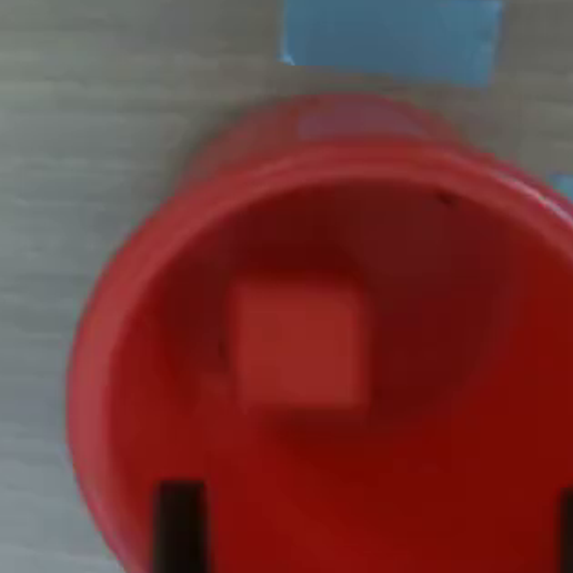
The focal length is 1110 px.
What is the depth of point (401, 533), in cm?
21.4
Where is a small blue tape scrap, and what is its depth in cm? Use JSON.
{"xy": [348, 26], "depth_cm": 23.3}
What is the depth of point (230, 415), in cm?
24.4
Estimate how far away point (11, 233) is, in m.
0.253
